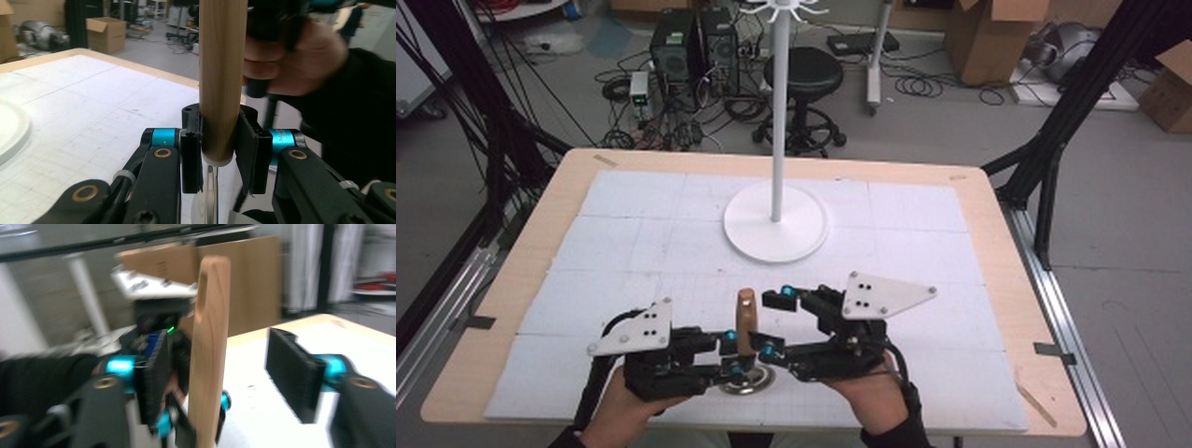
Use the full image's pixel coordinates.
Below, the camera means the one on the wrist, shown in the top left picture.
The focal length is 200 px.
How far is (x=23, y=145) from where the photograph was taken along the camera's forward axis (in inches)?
10.69

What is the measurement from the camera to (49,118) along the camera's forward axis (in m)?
0.328

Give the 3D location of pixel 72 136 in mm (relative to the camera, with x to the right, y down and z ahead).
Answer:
(-189, 37, 303)

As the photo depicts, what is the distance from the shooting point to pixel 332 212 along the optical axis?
0.156 ft

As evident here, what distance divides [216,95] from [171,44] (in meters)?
3.691

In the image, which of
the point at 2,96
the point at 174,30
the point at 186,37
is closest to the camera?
the point at 2,96

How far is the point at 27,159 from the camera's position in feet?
0.831

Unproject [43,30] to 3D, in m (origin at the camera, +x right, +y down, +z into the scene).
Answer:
(-1.603, -0.846, 2.081)

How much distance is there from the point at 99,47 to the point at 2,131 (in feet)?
8.235

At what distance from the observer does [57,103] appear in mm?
368

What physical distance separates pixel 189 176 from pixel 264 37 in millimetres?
137

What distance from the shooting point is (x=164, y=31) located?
410.6cm

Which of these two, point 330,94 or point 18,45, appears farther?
point 18,45

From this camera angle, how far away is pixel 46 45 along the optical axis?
208.4cm

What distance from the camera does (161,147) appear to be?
0.071 meters

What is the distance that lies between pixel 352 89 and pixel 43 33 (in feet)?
8.737

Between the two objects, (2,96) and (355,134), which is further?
(2,96)
